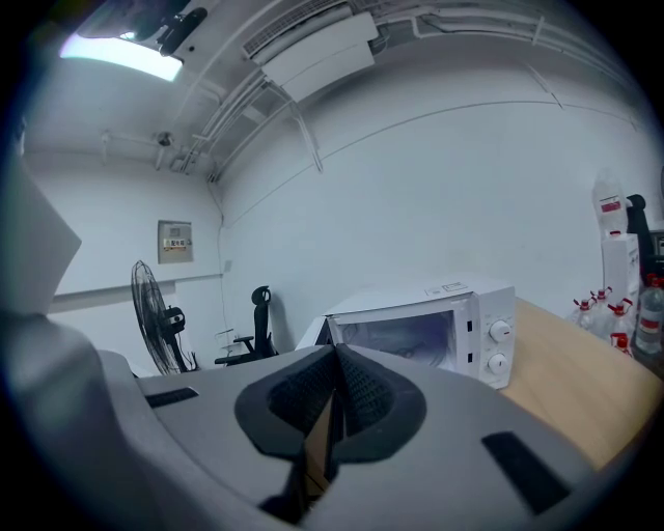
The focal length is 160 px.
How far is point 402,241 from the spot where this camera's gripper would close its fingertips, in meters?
1.14

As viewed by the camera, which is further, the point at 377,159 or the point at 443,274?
the point at 377,159

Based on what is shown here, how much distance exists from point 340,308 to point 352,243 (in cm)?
88.4

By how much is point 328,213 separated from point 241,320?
6.535ft

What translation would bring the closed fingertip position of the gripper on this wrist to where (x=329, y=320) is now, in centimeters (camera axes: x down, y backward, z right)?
(9.9, -31.8, -0.4)

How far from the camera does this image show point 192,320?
1635 millimetres

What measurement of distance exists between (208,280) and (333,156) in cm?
227.0

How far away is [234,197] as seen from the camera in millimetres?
1983

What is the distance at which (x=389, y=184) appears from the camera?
1097mm

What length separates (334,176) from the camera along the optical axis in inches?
50.92

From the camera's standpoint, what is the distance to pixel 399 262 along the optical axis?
3.652 ft

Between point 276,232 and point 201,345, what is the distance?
188.5 cm

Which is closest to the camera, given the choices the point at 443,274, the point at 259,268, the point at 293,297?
the point at 443,274

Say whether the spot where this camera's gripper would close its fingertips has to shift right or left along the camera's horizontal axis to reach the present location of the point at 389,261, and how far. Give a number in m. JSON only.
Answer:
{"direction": "right", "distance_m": 0.431}

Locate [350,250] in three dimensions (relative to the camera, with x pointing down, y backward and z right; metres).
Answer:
(-0.133, -1.279, 0.137)

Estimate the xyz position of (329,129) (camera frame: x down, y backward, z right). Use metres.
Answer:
(-1.379, -1.276, -0.040)

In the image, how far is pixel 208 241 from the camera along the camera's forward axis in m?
1.98

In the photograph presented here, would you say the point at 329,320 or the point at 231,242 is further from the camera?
the point at 231,242

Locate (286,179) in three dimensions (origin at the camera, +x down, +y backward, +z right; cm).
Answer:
(-93.5, -152.9, -50.1)

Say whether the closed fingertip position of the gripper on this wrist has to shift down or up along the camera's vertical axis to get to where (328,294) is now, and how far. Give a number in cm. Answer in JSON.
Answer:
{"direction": "down", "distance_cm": 19.4}

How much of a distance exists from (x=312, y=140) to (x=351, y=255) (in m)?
1.27

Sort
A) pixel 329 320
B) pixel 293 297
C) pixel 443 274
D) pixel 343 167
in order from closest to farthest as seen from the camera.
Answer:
pixel 329 320 < pixel 443 274 < pixel 343 167 < pixel 293 297

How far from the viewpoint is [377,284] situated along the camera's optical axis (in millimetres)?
1200

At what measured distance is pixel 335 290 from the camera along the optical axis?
4.473ft

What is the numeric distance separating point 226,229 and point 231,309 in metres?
1.22

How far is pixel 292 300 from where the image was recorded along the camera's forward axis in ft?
5.23

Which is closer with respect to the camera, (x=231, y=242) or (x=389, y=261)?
(x=389, y=261)
